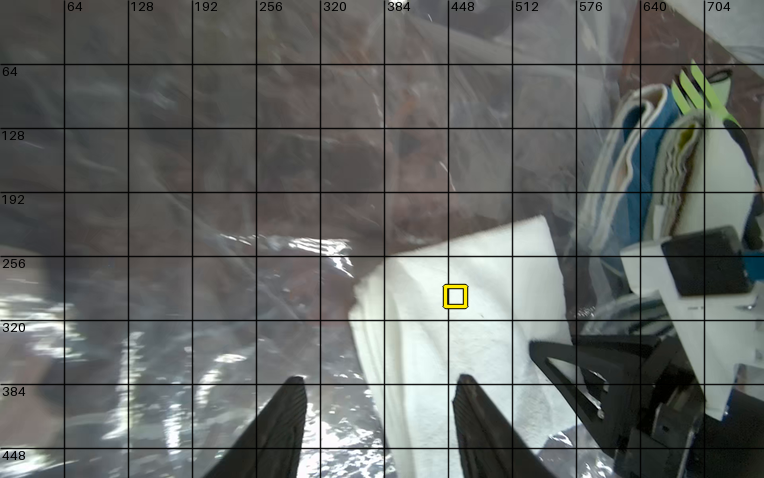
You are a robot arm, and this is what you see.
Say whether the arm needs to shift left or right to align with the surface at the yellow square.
right
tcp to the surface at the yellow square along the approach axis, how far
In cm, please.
10.1
